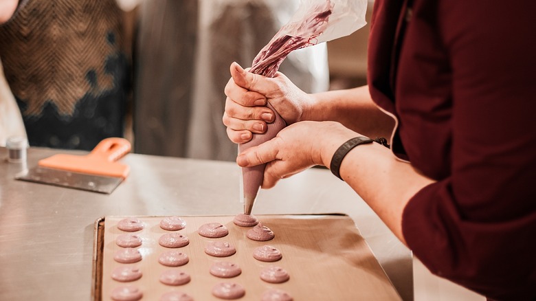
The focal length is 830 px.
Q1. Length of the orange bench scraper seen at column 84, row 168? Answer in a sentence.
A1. End to end, the orange bench scraper seen at column 84, row 168 spans about 153 mm.

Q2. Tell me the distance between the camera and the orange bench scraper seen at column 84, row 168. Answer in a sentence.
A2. The orange bench scraper seen at column 84, row 168 sits 1156 mm from the camera.

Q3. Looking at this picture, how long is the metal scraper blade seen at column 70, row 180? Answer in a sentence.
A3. Based on the photo, the length of the metal scraper blade seen at column 70, row 180 is estimated at 137 mm.

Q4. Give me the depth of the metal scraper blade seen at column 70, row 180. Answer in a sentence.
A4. From the viewpoint of this photo, the metal scraper blade seen at column 70, row 180 is 1116 mm away.

